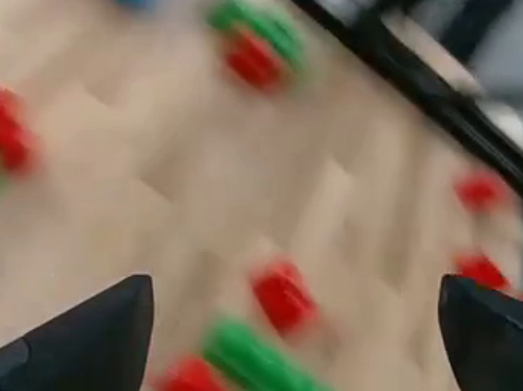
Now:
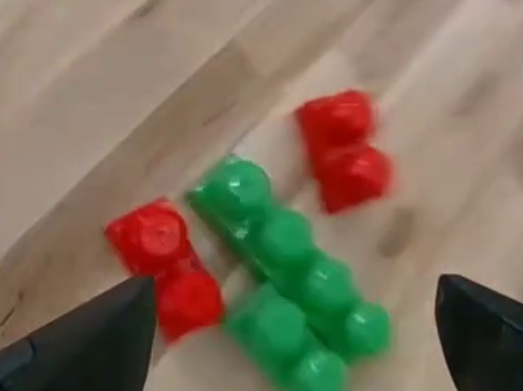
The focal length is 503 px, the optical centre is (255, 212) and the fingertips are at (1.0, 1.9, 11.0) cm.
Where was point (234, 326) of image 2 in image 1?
out of view
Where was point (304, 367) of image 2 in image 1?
out of view
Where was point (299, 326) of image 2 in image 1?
out of view
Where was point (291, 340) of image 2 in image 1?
out of view
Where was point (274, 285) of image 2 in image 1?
[265, 389]
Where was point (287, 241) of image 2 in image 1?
[267, 359]
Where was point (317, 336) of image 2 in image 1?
out of view
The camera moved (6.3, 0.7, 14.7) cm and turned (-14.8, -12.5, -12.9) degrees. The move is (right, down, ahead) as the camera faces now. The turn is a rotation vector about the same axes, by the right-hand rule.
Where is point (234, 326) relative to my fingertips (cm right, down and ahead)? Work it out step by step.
In image 1: out of view, so can't triangulate
Depth ≈ 24.8 cm
Right of the camera = (x − centre x) × depth ÷ focal length = (234 − 255) × 24.8 ÷ 503 = -1.0 cm
Down from the camera = (y − centre y) × depth ÷ focal length = (326 − 212) × 24.8 ÷ 503 = 5.6 cm
From the fingertips = (right, down, depth) − fingertips = (-1.0, 5.6, 24.8) − (1.0, 1.9, 11.0) = (-2.0, 3.7, 13.8) cm
Between the fingers? no
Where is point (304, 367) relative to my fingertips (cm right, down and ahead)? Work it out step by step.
In image 1: out of view, so can't triangulate
Depth ≈ 23.5 cm
Right of the camera = (x − centre x) × depth ÷ focal length = (304 − 255) × 23.5 ÷ 503 = 2.3 cm
Down from the camera = (y − centre y) × depth ÷ focal length = (367 − 212) × 23.5 ÷ 503 = 7.2 cm
From the fingertips = (right, down, depth) − fingertips = (2.3, 7.2, 23.5) − (1.0, 1.9, 11.0) = (1.3, 5.3, 12.5) cm
Between the fingers? no
